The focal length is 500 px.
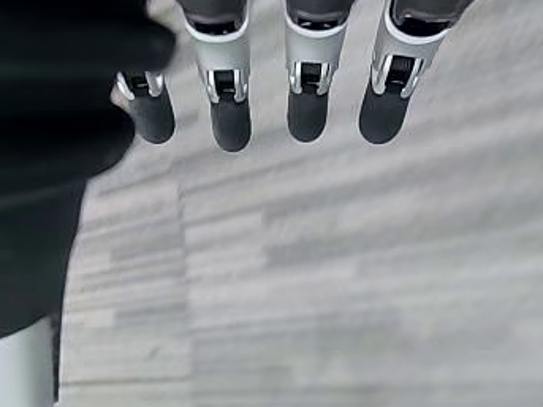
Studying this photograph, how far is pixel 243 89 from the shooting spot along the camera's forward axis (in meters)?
0.155

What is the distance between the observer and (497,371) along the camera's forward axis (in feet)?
1.883

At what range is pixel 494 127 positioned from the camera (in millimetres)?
606

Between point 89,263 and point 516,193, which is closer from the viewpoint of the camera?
point 516,193

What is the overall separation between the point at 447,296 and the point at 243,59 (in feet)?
1.757

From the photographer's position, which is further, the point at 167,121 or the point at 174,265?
the point at 174,265

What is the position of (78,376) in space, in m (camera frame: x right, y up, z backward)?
(-0.353, -0.317, -0.863)

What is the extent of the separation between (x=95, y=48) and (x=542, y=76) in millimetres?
629

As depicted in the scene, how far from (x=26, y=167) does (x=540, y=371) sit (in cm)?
62.3

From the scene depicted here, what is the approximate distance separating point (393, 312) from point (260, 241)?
0.207m

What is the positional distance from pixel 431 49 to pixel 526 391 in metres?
0.519

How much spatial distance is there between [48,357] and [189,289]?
0.730 meters

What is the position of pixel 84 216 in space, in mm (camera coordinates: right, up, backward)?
(-349, -23, -905)

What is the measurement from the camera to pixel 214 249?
0.761m

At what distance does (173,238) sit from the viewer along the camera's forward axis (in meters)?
0.800

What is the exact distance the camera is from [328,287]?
670mm

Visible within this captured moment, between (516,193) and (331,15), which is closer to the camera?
(331,15)

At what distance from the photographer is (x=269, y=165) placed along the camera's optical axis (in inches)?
28.89

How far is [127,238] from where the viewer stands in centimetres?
84.7

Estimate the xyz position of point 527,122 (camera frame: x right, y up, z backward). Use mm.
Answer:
(274, 85, -591)

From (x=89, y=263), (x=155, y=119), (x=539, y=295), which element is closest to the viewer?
(x=155, y=119)

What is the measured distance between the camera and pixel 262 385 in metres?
0.696

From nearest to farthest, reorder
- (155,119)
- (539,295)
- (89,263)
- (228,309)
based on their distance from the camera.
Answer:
(155,119) < (539,295) < (228,309) < (89,263)
